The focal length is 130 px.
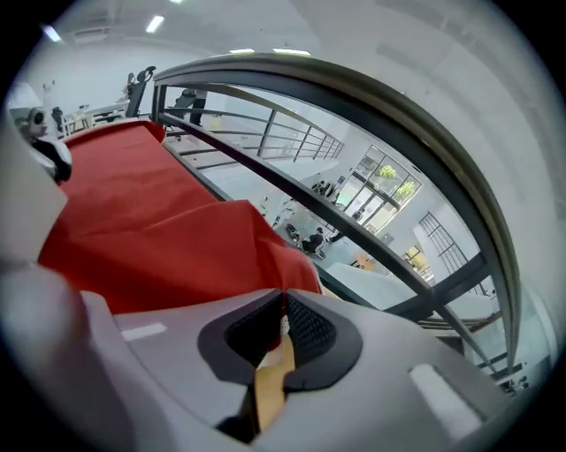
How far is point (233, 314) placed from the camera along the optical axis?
67mm
